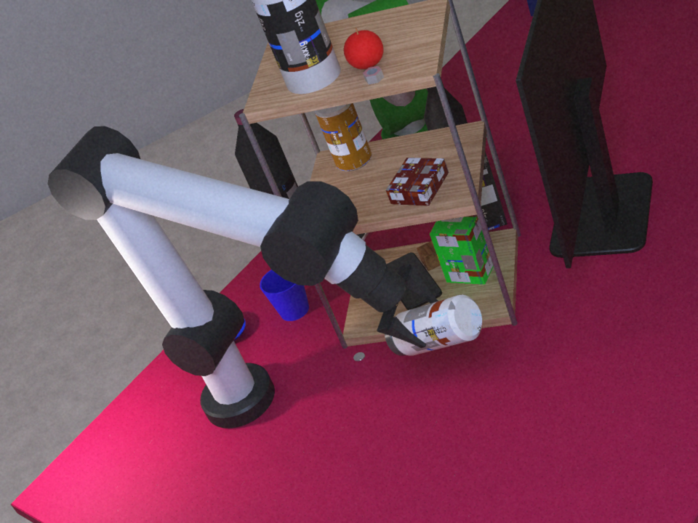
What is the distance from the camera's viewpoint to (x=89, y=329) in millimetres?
3809

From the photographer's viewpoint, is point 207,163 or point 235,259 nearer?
point 235,259

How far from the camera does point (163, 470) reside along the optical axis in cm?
200.3

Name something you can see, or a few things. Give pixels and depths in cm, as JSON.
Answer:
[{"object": "box", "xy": [462, 250], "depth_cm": 204.0}, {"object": "cube", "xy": [428, 256], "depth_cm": 213.5}]

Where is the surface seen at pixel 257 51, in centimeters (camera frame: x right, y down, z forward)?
(-35.7, -82.4, 461.7)

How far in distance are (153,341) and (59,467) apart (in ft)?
5.142

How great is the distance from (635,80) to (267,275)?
880mm

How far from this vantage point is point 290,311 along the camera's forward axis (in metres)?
2.179

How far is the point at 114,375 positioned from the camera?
3586 mm

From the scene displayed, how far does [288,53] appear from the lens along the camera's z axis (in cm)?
174.0

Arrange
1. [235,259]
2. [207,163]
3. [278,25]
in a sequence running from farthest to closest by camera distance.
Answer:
[207,163], [235,259], [278,25]

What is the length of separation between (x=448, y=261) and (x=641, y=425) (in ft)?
1.567

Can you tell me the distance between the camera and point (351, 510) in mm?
1806

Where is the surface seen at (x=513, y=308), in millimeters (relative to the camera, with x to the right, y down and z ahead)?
(282, 80, 2018)

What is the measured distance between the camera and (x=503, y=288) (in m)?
1.950

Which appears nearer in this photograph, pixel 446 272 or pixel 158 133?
pixel 446 272

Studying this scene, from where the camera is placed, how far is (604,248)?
206.2 cm

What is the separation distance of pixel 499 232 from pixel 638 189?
0.264 m
